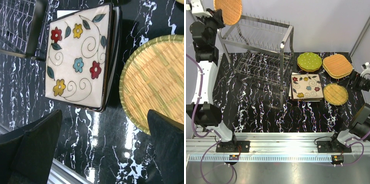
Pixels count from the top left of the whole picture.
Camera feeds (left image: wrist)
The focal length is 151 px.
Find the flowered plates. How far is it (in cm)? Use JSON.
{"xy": [78, 53], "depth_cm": 35.0}
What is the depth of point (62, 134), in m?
0.465
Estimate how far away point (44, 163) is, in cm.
10.6
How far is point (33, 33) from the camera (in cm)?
43.0
